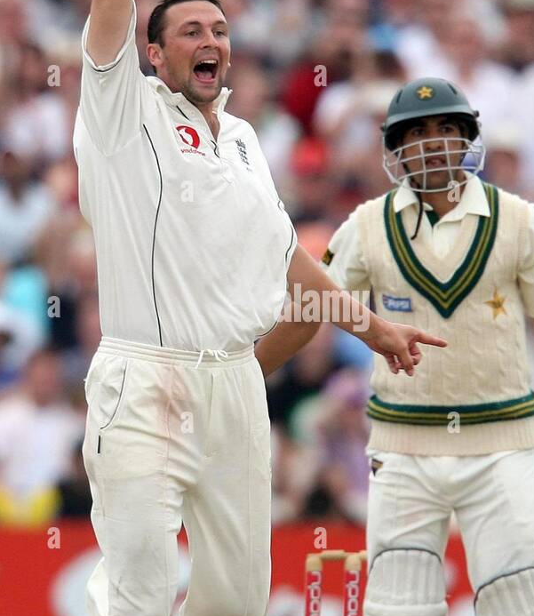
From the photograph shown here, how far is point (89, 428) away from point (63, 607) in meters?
5.97

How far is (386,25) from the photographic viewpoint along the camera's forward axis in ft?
58.0

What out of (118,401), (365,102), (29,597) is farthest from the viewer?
(365,102)

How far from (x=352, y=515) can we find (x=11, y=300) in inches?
100.0

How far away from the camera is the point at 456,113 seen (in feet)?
30.8

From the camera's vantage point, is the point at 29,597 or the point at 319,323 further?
the point at 29,597

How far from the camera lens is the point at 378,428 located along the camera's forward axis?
373 inches

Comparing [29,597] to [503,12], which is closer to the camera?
[29,597]

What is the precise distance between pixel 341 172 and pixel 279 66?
1465 mm

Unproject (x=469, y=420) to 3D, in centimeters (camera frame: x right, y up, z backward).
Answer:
(70, -39, -930)

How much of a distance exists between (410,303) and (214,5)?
4.70ft

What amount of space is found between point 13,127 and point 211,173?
328 inches

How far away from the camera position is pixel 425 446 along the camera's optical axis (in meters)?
9.34

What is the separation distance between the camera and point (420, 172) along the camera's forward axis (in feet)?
30.9

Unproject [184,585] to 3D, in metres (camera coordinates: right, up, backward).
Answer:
(-0.44, -1.47, -14.30)

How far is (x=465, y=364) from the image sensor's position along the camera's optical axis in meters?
9.31

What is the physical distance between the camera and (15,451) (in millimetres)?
14935

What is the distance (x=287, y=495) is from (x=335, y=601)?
33.6 inches

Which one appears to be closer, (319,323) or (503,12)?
(319,323)

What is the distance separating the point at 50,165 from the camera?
16467mm

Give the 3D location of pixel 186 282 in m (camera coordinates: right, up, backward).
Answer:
(-0.25, 0.08, -8.30)

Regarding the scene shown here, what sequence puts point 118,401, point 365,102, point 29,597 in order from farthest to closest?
point 365,102 > point 29,597 > point 118,401

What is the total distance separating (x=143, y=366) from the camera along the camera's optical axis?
8.27m
